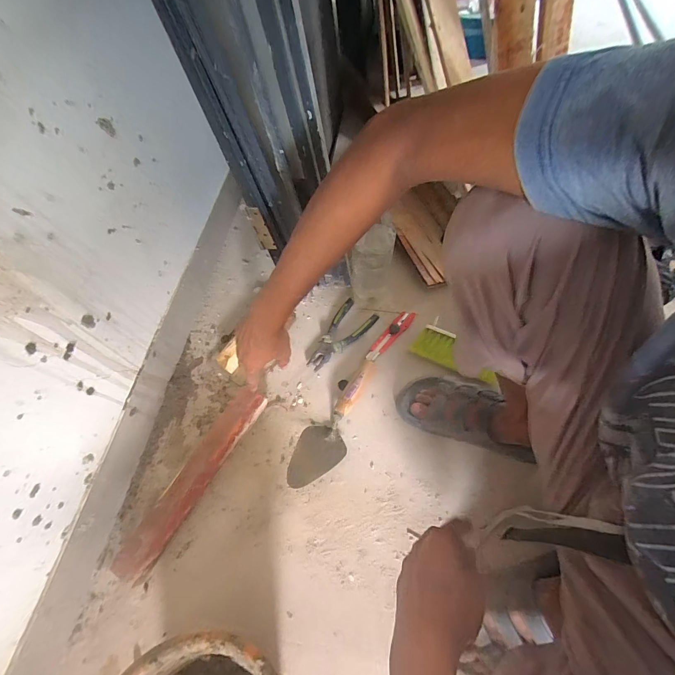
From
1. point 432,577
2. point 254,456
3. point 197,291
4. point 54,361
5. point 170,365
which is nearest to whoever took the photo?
point 432,577

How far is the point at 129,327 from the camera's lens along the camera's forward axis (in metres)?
0.56

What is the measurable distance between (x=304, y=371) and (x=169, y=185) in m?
0.45

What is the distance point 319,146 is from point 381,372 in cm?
42.2

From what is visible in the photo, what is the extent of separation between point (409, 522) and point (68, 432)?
551 millimetres

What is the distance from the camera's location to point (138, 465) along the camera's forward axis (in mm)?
625

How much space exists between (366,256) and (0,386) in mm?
549

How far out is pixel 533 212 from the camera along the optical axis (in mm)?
217

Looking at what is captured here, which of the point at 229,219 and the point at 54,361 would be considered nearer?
the point at 54,361

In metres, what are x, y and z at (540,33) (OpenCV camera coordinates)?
(0.477, -0.713, 0.763)

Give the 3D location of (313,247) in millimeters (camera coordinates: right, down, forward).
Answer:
(-26, -98, 356)

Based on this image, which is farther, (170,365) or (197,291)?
(197,291)

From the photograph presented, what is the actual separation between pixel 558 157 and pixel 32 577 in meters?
0.73

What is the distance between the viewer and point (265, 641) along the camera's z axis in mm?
501

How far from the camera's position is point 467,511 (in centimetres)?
56.6

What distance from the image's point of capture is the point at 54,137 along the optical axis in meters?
0.40

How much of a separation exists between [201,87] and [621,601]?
66.4cm

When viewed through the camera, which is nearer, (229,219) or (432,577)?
(432,577)

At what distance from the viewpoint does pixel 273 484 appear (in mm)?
598

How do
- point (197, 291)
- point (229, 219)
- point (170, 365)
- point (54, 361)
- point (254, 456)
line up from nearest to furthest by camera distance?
point (54, 361) → point (254, 456) → point (170, 365) → point (197, 291) → point (229, 219)

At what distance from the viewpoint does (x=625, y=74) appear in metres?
0.17

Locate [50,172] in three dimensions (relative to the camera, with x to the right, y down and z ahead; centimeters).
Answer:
(-35.0, -20.1, 40.1)

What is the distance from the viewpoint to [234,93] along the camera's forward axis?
1.283 feet
